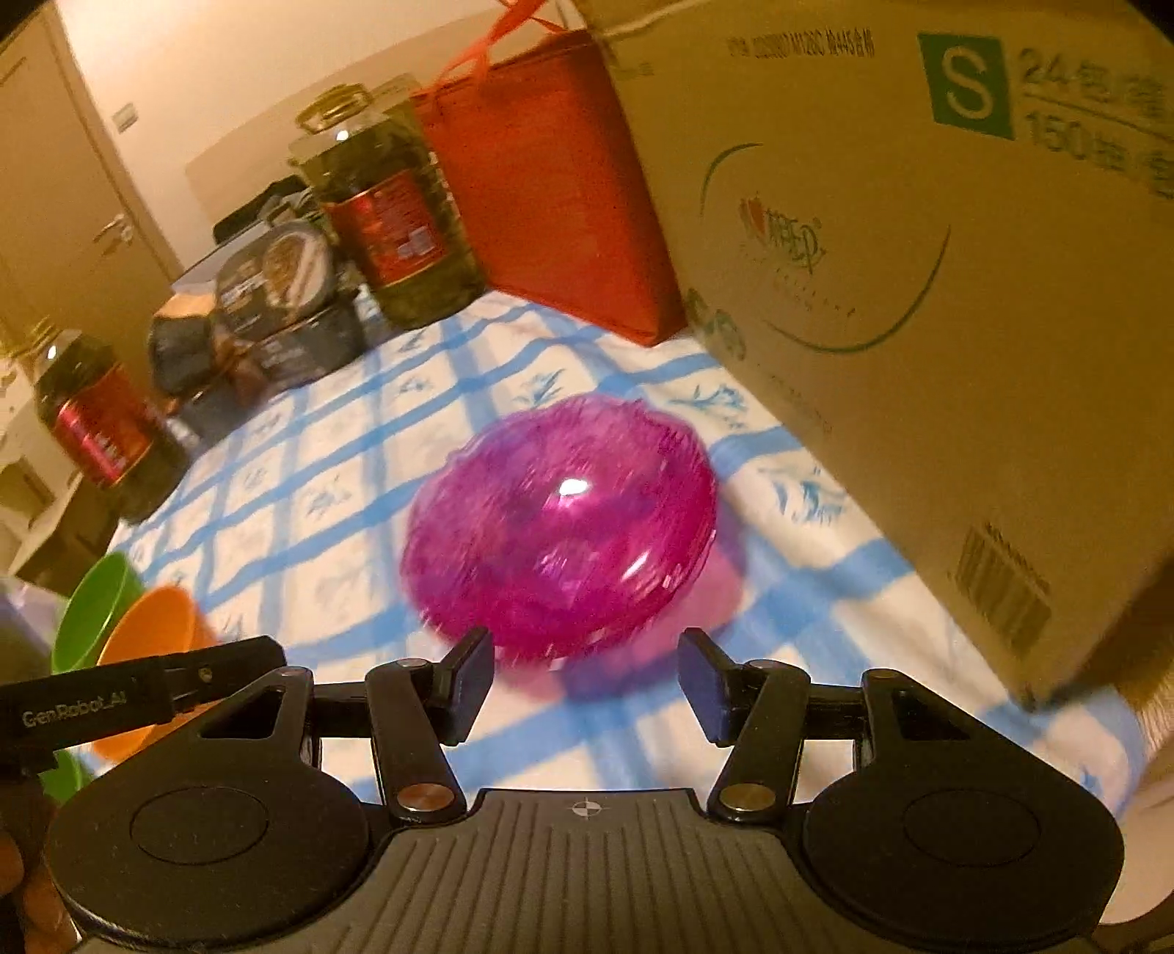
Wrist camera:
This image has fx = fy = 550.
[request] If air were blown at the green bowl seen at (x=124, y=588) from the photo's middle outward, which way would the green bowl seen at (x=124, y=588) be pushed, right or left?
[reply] left
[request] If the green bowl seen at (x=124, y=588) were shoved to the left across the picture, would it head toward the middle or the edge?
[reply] the edge
